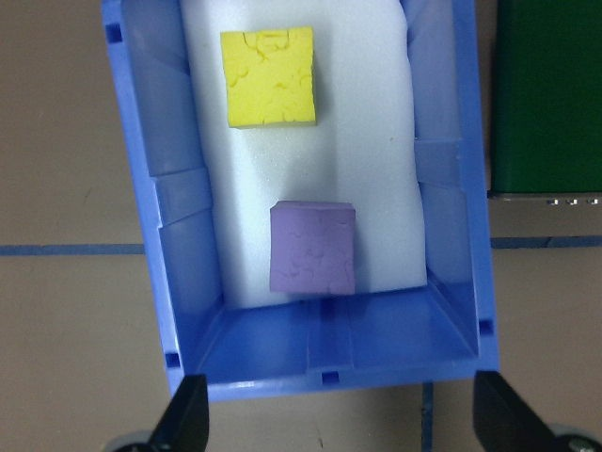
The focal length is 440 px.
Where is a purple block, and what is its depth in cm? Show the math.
Position in the image: (311, 249)
Opposite edges: (271, 248), (354, 248)
Span in the image = 354 − 271 = 83 px
Real span ≈ 5.7 cm
Depth = focal length × real span / span in the image = 440 × 5.7 / 83 = 30.2 cm
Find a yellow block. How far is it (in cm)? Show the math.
Position in the image: (270, 78)
Opposite edges: (266, 30), (272, 123)
Span in the image = √((272 − 266)² + (123 − 30)²) = 93 px
Real span ≈ 5.8 cm
Depth = focal length × real span / span in the image = 440 × 5.8 / 93 = 27.4 cm
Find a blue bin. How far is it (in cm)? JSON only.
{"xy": [143, 169], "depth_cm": 24.9}
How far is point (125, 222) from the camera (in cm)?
40.0
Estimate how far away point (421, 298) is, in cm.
34.9
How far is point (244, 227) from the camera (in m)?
0.355
